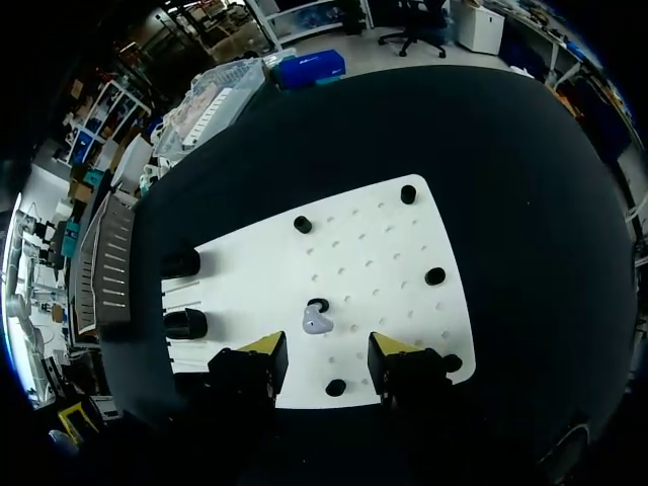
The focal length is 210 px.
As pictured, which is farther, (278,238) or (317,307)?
(278,238)

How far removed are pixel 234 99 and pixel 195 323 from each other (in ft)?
1.747

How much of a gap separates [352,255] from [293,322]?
6.6 cm

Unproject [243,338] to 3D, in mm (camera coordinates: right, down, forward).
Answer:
(-71, 71, 159)

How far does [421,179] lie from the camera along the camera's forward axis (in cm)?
14.7

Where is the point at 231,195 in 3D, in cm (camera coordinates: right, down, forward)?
(-10.3, -6.2, 20.6)

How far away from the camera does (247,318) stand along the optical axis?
0.162m

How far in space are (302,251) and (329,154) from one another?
0.096 metres

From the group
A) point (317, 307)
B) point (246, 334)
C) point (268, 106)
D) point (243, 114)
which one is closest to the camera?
point (317, 307)

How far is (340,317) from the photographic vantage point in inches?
5.61

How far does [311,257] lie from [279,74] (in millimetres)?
1162

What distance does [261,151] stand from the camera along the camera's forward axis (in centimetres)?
20.9

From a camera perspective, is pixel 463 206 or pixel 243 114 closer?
pixel 463 206

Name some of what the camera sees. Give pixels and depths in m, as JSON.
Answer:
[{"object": "white board", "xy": [375, 254], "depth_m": 0.146}, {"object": "loose earbud", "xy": [316, 322], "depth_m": 0.114}]

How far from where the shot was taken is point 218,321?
169mm

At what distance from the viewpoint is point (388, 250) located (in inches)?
5.66

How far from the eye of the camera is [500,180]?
13.5 centimetres

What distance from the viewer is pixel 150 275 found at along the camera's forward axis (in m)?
0.228
